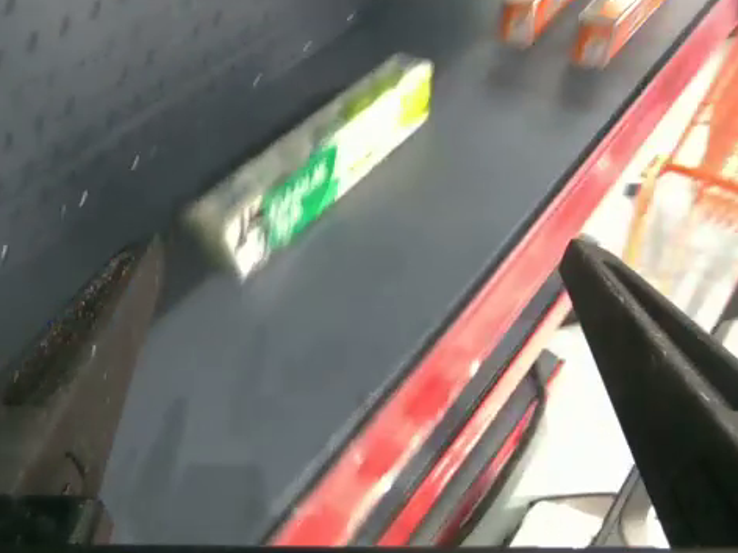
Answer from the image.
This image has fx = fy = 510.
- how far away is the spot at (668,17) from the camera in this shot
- Approx. 53.3 centimetres
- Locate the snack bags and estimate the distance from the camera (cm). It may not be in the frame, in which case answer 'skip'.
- skip
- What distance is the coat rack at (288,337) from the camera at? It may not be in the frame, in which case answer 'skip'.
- skip
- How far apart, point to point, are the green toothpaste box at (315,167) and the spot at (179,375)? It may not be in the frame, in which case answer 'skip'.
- Approx. 16.4 centimetres
